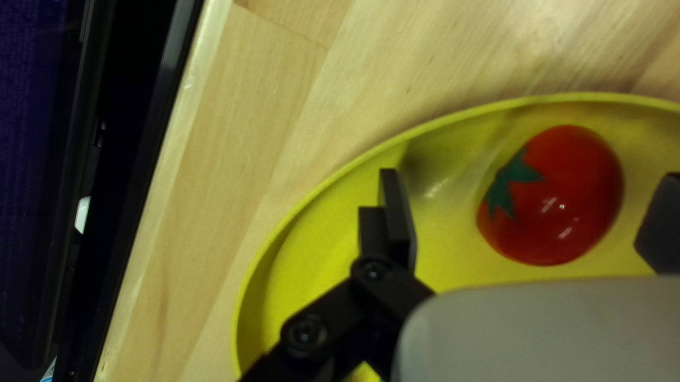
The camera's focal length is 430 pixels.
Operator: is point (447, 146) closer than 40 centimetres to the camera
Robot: Yes
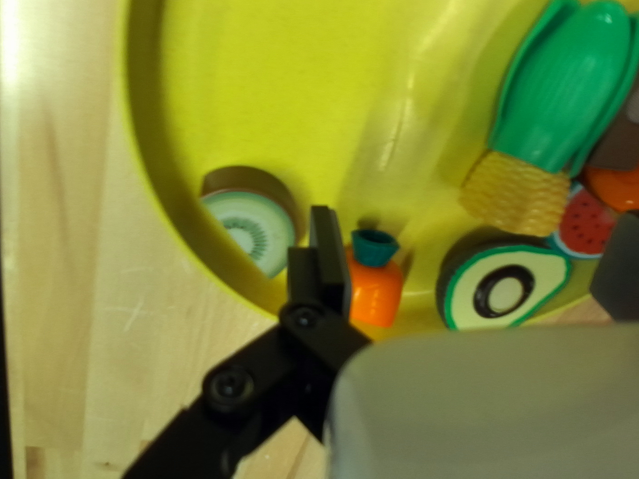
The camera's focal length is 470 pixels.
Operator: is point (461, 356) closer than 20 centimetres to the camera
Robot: Yes
